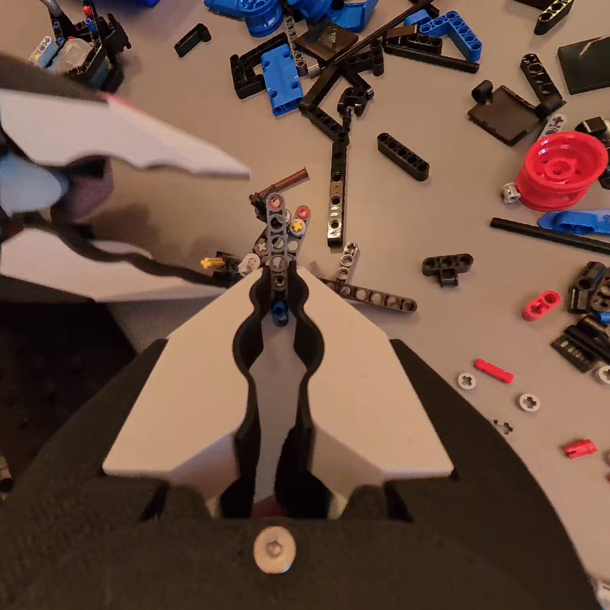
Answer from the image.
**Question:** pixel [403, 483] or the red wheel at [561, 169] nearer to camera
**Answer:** pixel [403, 483]

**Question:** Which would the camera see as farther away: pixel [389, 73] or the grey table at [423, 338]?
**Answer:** pixel [389, 73]

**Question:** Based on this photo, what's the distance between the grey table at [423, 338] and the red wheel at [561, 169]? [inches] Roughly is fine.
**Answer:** 4 inches

